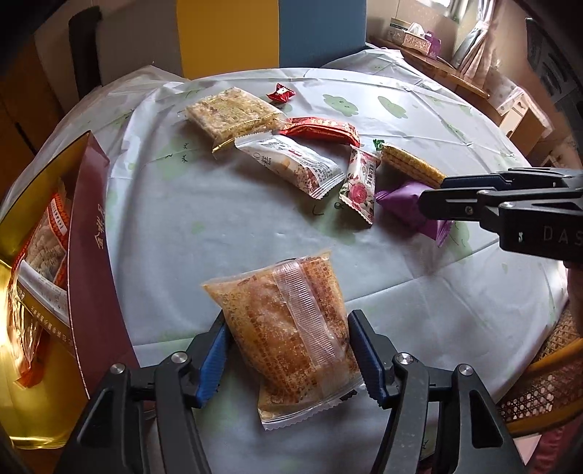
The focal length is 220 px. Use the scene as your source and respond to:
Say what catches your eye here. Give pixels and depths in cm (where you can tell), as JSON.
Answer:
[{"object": "orange-brown pastry pack", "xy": [288, 321], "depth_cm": 9.7}, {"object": "tablecloth", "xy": [419, 255], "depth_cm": 14.8}, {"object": "maroon-and-gold box", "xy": [91, 237]}]

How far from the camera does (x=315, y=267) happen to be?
11.0 cm

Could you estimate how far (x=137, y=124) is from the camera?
8.06 inches

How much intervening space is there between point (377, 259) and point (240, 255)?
9.1cm

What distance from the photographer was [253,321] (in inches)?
3.75

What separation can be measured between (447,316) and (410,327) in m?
0.036

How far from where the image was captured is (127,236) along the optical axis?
14.1cm

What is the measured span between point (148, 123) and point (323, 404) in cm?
34.0

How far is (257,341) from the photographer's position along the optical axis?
3.67 inches

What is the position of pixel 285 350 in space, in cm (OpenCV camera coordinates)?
(-0.2, 4.2, 9.2)

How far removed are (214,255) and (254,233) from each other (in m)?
0.030

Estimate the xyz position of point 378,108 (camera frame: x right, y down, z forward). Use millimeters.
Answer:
(128, -212, 255)

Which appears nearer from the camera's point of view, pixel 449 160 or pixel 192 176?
pixel 192 176

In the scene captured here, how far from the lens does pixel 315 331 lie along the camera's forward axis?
3.83 inches

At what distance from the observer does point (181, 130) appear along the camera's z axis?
0.197 metres

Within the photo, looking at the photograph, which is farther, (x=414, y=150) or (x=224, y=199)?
(x=414, y=150)

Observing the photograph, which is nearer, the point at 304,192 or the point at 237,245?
the point at 237,245

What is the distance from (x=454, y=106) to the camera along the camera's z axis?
0.329 m
